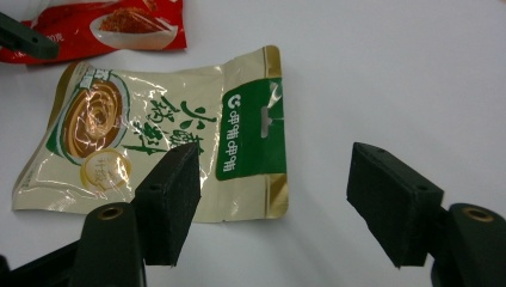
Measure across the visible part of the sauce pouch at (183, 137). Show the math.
Actual span ≈ 16.4 cm
Endpoints: (38, 146), (283, 132)
Span in pixels = sqrt((283 - 38)^2 + (146 - 132)^2) = 245 px
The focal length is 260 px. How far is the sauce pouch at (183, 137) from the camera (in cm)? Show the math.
Distance from the camera = focal length * actual span / span in pixels = 260 * 16.4 / 245 = 17.4 cm
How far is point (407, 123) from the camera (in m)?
0.200
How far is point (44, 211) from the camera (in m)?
0.160
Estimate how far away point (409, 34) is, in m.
0.254
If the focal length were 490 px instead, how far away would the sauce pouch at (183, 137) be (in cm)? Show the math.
Distance from the camera = focal length * actual span / span in pixels = 490 * 16.4 / 245 = 32.8 cm
